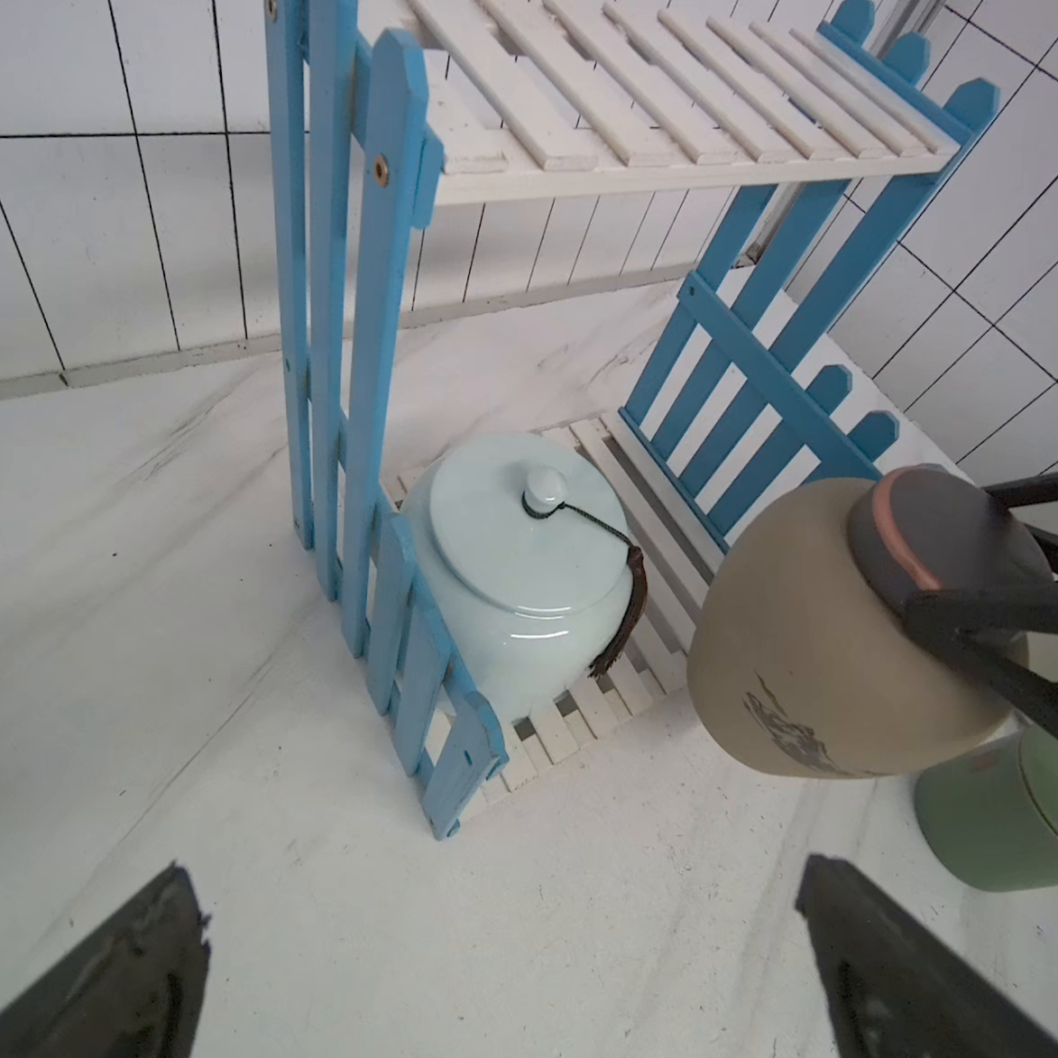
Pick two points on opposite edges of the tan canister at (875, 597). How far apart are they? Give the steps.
Real span ≈ 12.9 cm
Opposite edges: (819, 779), (917, 465)
Span in the image = sqrt((917 - 819)^2 + (779 - 465)^2) = 329 px
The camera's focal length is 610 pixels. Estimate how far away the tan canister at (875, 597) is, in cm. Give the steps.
Depth = focal length * real span / span in the image = 610 * 12.9 / 329 = 23.9 cm
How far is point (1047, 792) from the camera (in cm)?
34.3
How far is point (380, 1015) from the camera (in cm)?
28.1
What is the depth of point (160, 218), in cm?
39.1
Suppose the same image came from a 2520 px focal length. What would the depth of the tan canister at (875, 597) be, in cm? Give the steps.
Depth = focal length * real span / span in the image = 2520 * 12.9 / 329 = 98.8 cm
